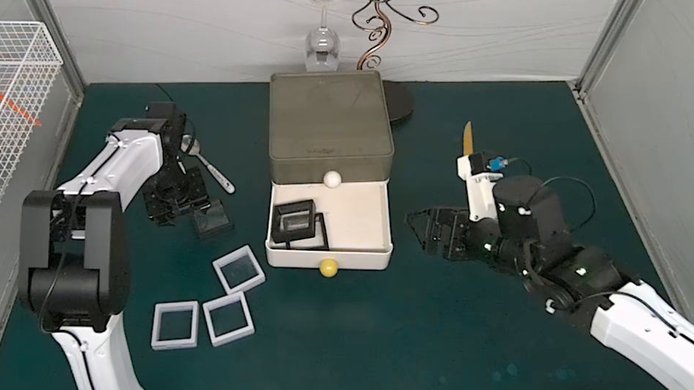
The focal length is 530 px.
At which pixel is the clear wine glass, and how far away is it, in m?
(322, 49), 0.989 m
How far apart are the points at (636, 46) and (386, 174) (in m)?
0.630
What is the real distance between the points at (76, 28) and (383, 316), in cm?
86.3
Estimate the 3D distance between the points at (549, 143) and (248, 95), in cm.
66.1
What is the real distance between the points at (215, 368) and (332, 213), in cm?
31.3
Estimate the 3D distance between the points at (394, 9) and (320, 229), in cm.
39.6
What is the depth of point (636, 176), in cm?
110.6
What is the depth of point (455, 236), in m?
0.694
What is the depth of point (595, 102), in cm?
126.9
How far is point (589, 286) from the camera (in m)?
0.553
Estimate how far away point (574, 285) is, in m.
0.554
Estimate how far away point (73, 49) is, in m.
1.176
